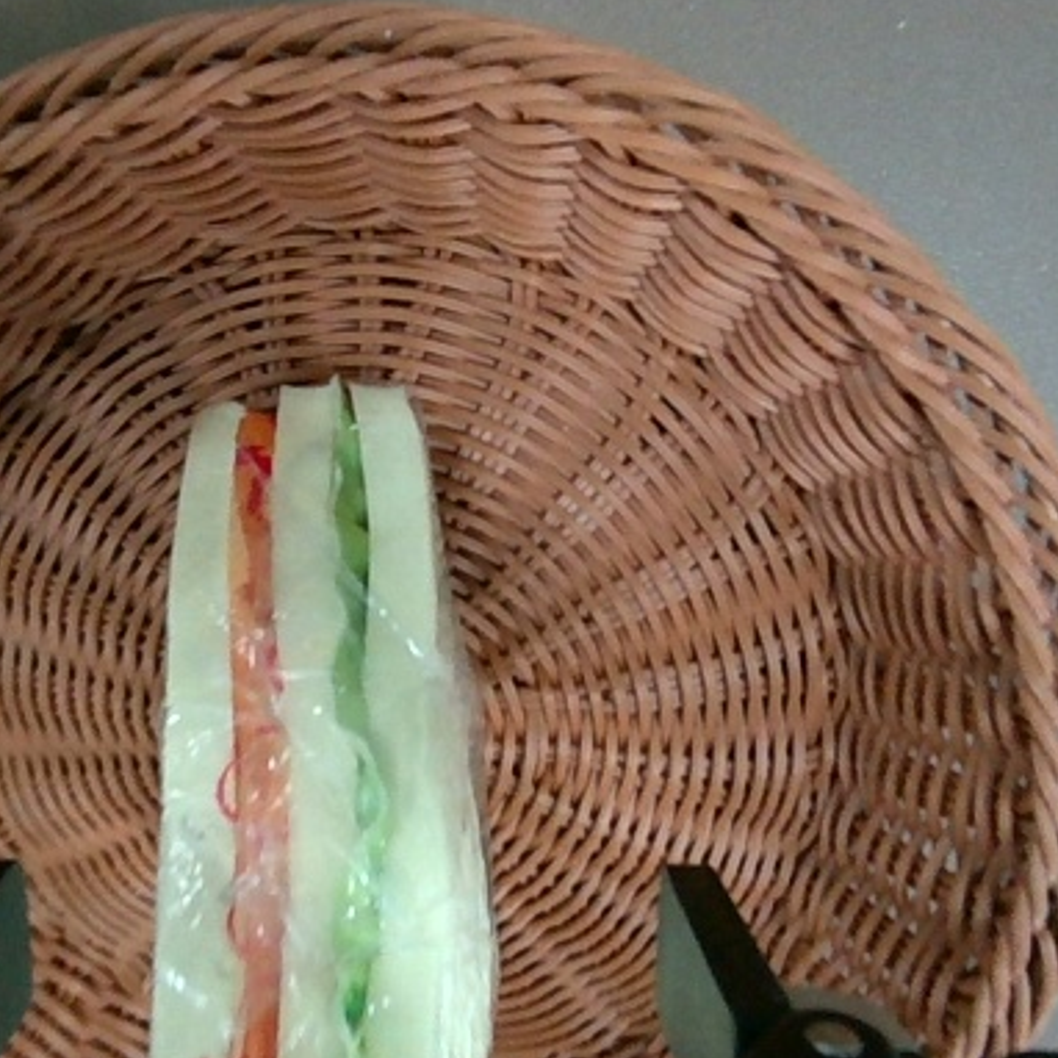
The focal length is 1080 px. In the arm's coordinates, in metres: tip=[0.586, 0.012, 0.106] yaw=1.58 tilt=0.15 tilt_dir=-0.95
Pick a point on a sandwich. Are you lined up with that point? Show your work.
Sandwich: pixel (328, 796)
Going straight down, the gripper lands at: (363, 844)
Error right in the picture ≈ -0.007 m
Error up in the picture ≈ 0.005 m
Picture right, in the arm's axes = (cos(yaw), sin(yaw)) = (cos(1.58), sin(1.58)) = (-0.009, 1.000)
Picture up, in the arm's axes = (-sin(yaw), cos(yaw)) = (-1.000, -0.009)
Move = error right · picture right + error up · picture up = -0.007 · (-0.009, 1.000) + 0.005 · (-1.000, -0.009) = (-0.005, -0.007) m
Target = tip + move = (0.586, 0.012) + (-0.005, -0.007) = (0.581, 0.005) m
Distance to move = √((-0.005)² + (-0.007)²) = 0.009 m
Lined up (within 0.02 m)? 0.009 < 0.02, so yes
